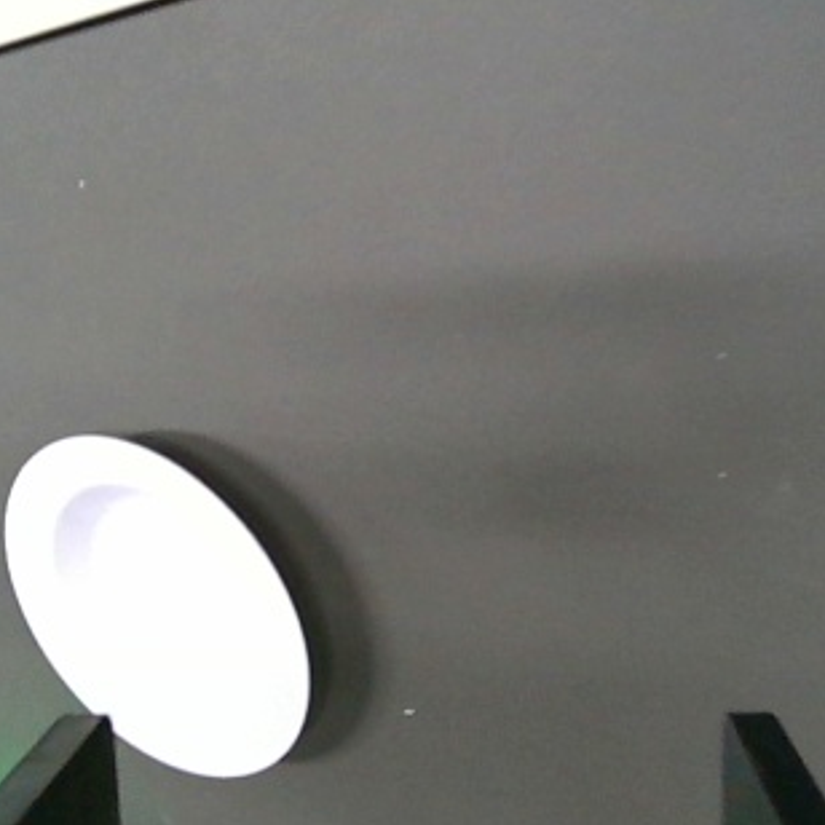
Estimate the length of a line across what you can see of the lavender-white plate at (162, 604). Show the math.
Actual size ~ 21.9 cm
Opposite edges: (35, 454), (279, 759)
Apparent size = sqrt((279 - 35)**2 + (759 - 454)**2) = 391 px
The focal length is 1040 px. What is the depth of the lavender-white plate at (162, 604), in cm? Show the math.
Distance from the camera = focal length * actual size / apparent size = 1040 * 21.9 / 391 = 58.3 cm
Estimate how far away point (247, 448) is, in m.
0.553
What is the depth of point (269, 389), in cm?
53.1
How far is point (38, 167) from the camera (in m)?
0.549
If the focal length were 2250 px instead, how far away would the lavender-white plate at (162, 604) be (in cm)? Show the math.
Distance from the camera = focal length * actual size / apparent size = 2250 * 21.9 / 391 = 126.0 cm
